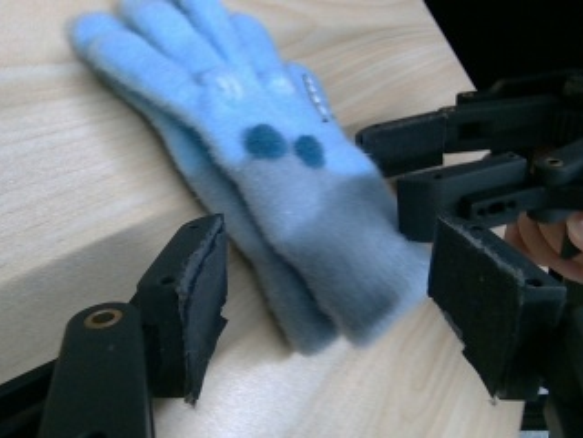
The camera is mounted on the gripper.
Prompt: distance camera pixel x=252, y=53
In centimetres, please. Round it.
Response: 15 centimetres

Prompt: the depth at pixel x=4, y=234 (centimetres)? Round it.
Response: 9 centimetres

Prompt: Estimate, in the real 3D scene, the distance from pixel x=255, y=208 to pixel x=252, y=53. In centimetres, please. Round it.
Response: 7 centimetres

